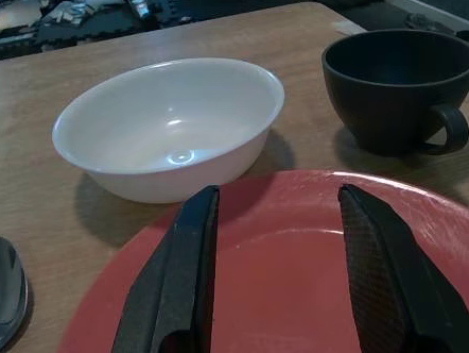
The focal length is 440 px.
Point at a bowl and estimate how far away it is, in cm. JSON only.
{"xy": [169, 129], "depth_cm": 34.5}
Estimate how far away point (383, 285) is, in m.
0.076
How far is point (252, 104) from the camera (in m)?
0.316
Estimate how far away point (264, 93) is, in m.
0.302
